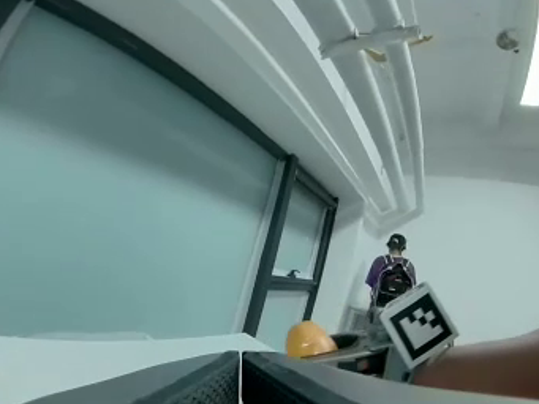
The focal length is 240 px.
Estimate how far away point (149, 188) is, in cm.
104.1
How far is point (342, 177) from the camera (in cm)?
181.1
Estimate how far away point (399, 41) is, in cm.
68.1
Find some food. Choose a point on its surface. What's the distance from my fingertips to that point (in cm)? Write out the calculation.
Where the fingertips would meet: pixel (255, 343), depth ~ 11.0 cm
Food: pixel (310, 340), depth ~ 28.6 cm
Forward = object depth - fingertip depth = 28.6 - 11.0 = 17.6 cm
Right of the fingertips ~ 8.5 cm
Down from the fingertips ~ 8.4 cm
Total distance = sqrt(forward**2 + right**2 + down**2) = sqrt(17.6**2 + 8.5**2 + 8.4**2) = 21.3 cm
